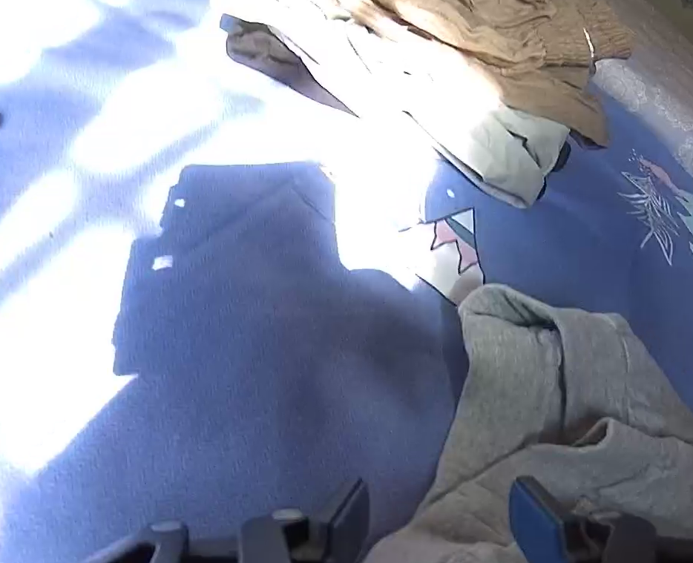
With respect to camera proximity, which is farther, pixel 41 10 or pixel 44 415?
pixel 41 10

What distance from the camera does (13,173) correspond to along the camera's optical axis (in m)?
0.249

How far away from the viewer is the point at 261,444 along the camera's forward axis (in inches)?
8.79

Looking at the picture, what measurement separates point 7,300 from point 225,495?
0.419 ft

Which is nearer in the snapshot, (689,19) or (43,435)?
(43,435)

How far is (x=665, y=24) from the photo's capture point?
1230 millimetres

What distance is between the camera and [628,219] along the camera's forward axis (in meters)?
0.539

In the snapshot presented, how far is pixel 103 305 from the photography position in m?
0.232

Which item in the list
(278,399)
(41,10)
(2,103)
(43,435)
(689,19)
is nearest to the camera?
(43,435)

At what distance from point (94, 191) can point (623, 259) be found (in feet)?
1.451

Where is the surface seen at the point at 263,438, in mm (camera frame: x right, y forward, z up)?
(-36, 226, -65)

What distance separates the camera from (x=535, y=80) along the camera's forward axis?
1.311 ft

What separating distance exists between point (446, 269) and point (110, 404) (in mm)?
221

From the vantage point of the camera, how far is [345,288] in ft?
0.981

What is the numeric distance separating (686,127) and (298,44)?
68.8cm

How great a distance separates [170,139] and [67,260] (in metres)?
0.107

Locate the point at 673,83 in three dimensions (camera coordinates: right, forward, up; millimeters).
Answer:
(579, 859, 394)

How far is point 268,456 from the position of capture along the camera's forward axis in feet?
0.725

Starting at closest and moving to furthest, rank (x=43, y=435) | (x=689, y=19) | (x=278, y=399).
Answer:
(x=43, y=435) → (x=278, y=399) → (x=689, y=19)

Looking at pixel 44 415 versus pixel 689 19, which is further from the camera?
pixel 689 19

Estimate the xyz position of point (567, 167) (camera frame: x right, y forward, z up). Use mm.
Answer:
(224, 538, 124)

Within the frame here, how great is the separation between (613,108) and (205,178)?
0.691 m

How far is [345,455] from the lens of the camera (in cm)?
23.6
